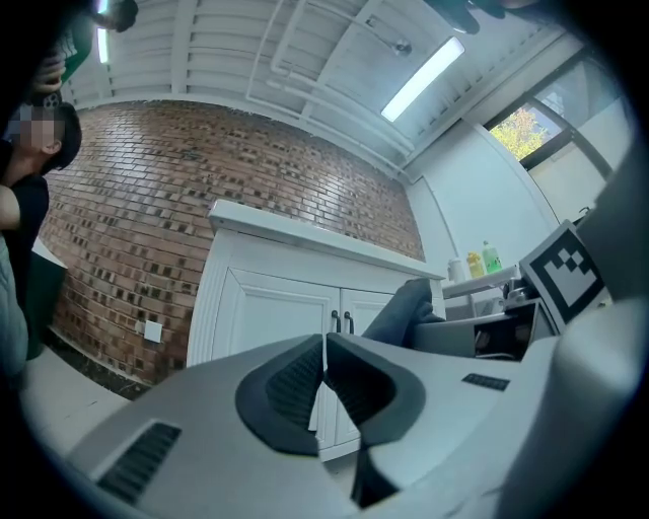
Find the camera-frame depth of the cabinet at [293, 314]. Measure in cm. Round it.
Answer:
35 cm
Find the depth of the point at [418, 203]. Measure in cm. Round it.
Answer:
196 cm
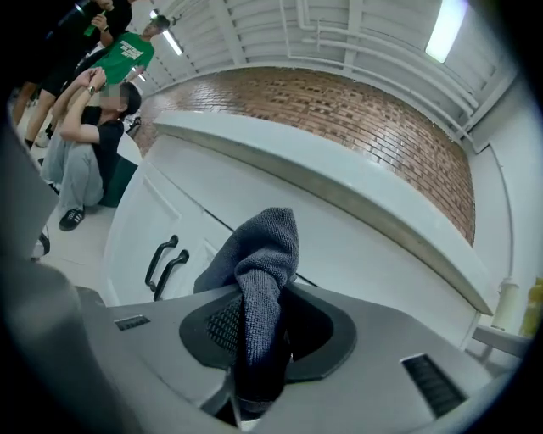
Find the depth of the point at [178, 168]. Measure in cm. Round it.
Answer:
22 cm
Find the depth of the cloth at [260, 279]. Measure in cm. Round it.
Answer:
9 cm
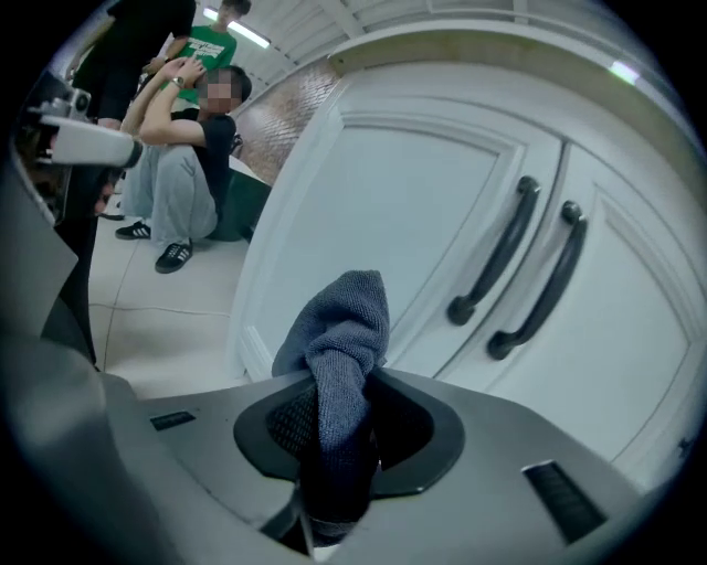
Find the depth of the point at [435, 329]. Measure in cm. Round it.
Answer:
12 cm
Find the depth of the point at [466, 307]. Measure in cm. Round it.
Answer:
10 cm
